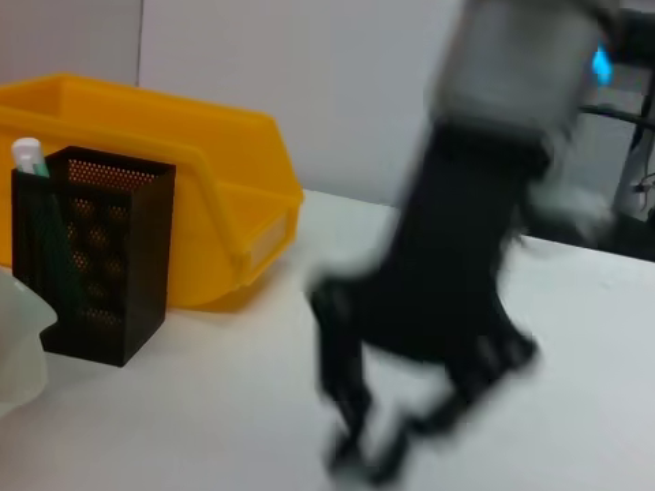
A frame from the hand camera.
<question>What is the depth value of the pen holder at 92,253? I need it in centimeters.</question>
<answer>I'd estimate 47.2 cm.</answer>
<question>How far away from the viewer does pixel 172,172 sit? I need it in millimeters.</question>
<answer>Estimated at 516 mm.</answer>
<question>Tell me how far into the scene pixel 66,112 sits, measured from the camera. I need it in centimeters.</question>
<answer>It's roughly 67.2 cm from the lens.</answer>
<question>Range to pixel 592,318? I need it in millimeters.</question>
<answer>Somewhere near 658 mm.</answer>
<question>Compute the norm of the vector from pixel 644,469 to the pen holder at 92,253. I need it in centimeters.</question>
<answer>Around 33.4 cm.</answer>
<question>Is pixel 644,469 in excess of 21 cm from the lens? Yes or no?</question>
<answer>yes</answer>
